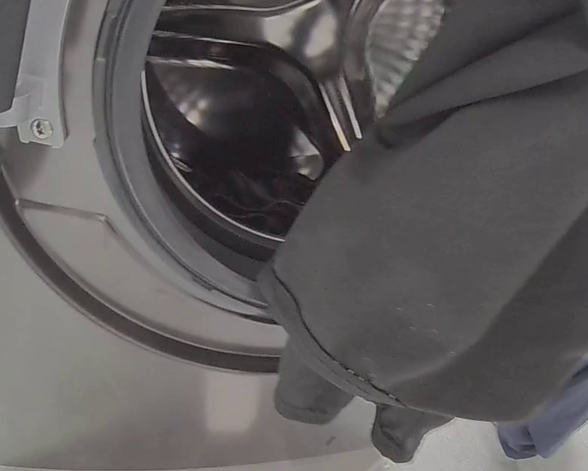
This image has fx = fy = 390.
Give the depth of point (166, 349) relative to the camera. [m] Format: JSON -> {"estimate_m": 0.297}
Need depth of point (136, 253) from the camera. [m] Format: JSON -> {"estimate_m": 0.249}
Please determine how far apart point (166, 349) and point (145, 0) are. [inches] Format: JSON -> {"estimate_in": 9.1}
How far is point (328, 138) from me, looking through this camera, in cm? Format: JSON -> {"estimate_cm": 55.0}
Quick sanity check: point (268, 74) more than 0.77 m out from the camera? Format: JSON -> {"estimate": false}
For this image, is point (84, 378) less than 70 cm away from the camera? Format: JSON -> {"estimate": true}
